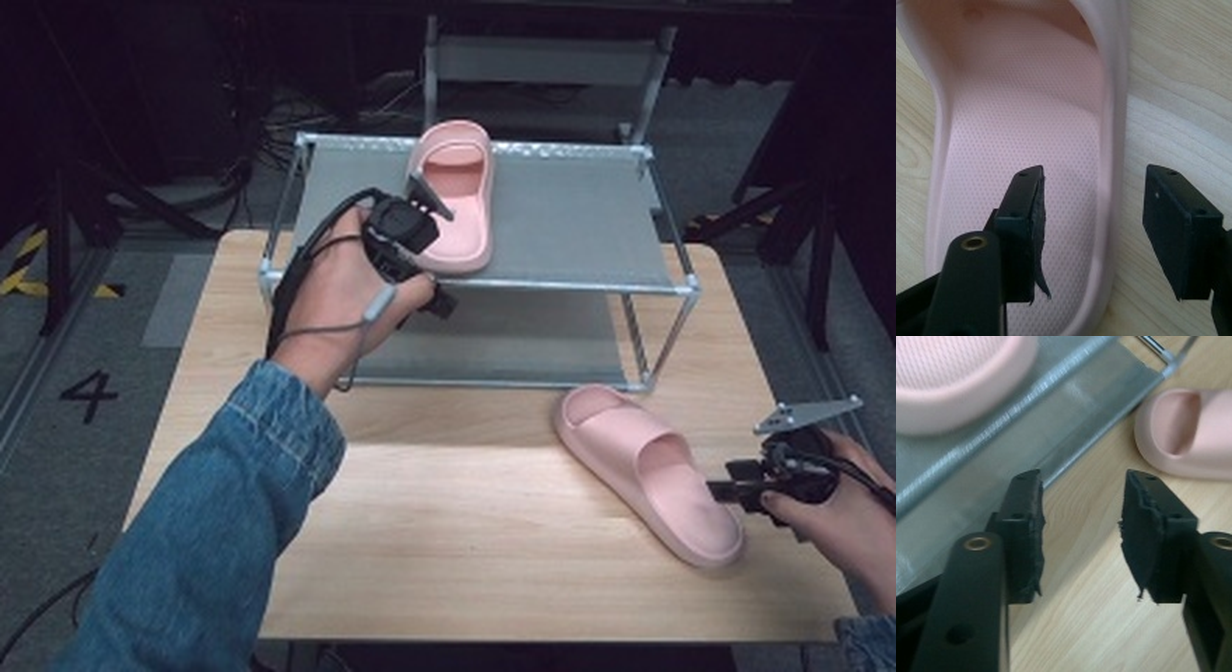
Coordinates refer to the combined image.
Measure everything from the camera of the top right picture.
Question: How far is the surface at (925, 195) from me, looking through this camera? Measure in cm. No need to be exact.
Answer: 17 cm.

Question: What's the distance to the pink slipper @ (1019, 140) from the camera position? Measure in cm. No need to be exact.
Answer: 14 cm.

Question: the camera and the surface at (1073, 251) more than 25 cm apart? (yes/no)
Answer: No.

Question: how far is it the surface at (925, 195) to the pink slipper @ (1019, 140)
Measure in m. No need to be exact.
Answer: 0.07 m.

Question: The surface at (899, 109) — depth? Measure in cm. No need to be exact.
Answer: 18 cm.

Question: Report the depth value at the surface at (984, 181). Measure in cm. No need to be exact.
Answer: 13 cm.

